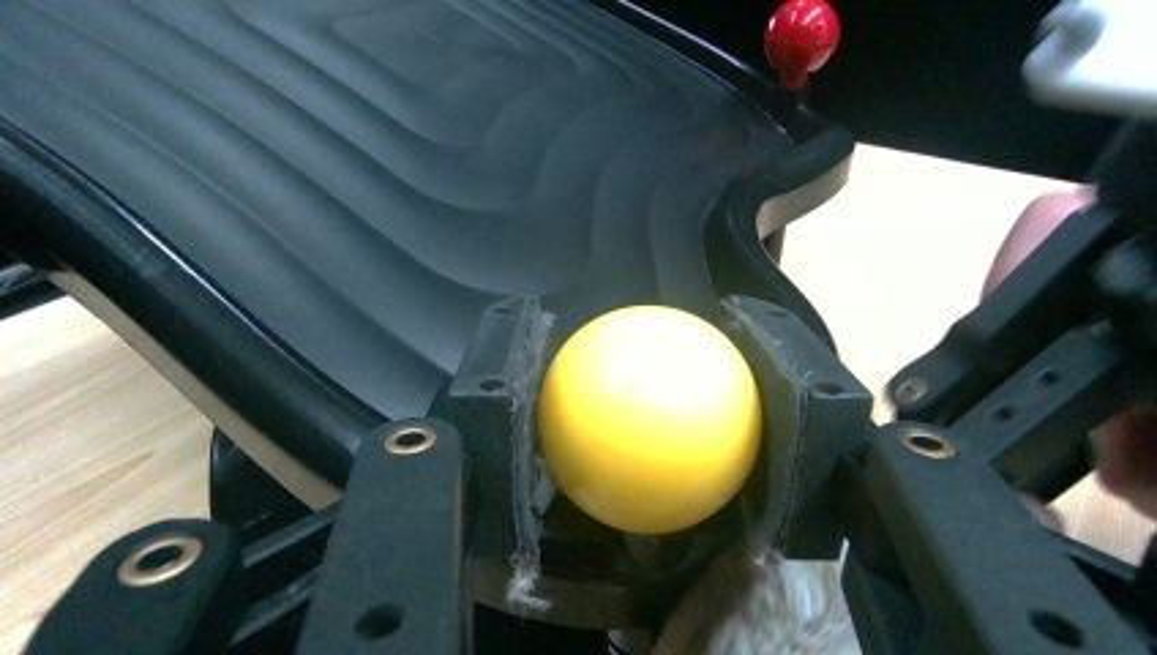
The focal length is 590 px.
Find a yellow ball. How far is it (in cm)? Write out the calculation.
Position in the image: (648, 402)
Edges: (649, 307), (649, 533)
Apparent span = 533 − 307 = 226 px
Real span ≈ 3.4 cm
Depth = focal length × real span / apparent span = 590 × 3.4 / 226 = 8.9 cm
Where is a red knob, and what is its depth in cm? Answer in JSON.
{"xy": [800, 36], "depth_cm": 32.4}
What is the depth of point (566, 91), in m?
0.262
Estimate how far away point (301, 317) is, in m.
0.143
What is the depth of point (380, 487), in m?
0.062
